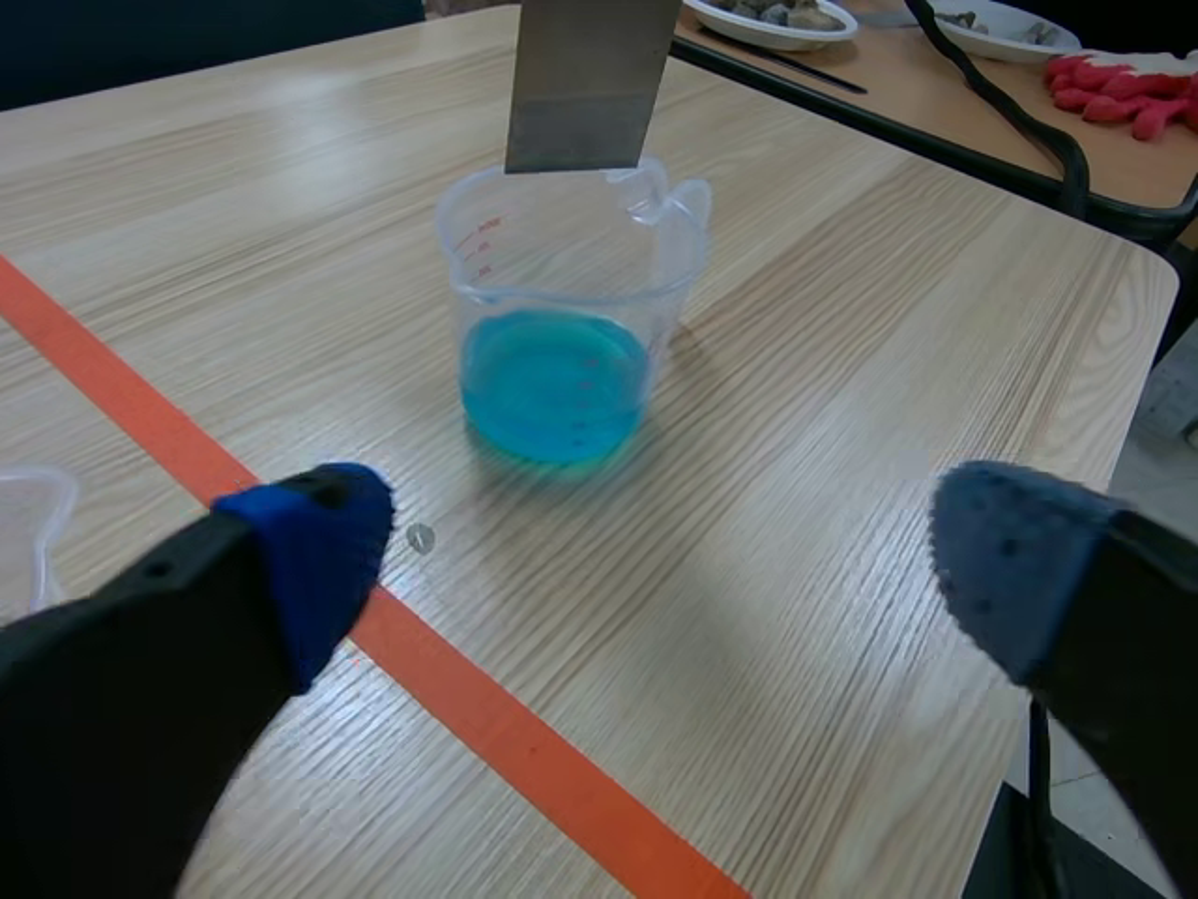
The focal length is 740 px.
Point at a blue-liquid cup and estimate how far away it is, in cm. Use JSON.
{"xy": [575, 266], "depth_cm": 31.3}
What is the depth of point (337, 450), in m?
0.285
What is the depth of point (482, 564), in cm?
25.7
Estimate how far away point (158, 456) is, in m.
0.273
